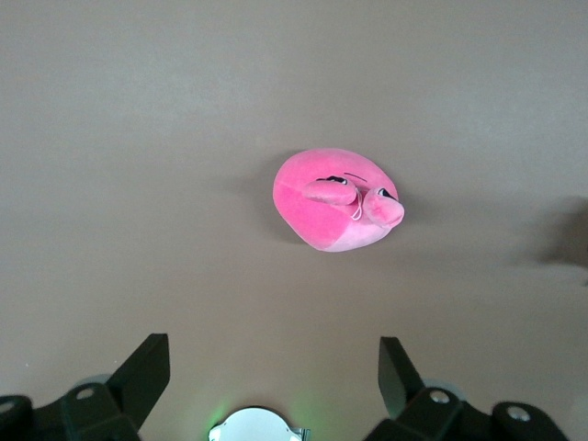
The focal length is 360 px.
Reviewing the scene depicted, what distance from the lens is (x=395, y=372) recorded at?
12.2cm

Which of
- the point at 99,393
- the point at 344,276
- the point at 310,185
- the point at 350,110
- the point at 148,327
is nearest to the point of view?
the point at 99,393

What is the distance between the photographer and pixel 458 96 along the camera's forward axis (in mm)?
547

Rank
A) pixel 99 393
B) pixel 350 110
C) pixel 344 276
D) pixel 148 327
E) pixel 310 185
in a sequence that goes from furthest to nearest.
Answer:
pixel 148 327, pixel 344 276, pixel 350 110, pixel 310 185, pixel 99 393

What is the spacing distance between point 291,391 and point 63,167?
1.897 feet

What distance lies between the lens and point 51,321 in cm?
67.2

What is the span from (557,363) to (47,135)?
0.985 m

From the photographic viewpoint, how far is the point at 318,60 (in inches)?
21.36

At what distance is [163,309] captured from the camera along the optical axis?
2.152 ft

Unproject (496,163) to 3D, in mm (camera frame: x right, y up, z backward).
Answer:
(322, 97, -569)

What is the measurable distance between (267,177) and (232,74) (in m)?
0.168

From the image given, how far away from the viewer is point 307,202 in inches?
18.30

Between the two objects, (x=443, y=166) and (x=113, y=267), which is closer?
(x=443, y=166)

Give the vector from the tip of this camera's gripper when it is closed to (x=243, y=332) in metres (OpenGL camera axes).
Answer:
(-0.088, -0.138, -0.497)

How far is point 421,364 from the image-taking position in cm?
66.3

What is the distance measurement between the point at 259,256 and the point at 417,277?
0.279 m

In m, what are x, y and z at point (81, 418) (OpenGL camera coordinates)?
(-0.057, -0.051, -0.093)

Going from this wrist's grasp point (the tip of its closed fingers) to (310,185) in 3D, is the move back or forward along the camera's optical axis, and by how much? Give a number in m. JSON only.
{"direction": "forward", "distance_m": 0.266}

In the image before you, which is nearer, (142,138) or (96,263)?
(142,138)

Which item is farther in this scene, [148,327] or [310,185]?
[148,327]

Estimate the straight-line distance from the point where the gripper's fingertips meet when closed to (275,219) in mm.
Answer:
448

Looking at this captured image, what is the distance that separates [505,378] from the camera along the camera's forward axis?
0.664 meters

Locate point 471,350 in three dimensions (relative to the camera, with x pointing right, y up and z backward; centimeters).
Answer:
(32.3, -23.3, -65.2)

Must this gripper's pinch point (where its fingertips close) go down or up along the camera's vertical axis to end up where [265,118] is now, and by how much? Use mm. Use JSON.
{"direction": "up", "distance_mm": 230}

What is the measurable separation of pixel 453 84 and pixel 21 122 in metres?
0.698

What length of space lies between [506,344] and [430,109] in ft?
1.466

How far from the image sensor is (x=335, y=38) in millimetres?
534
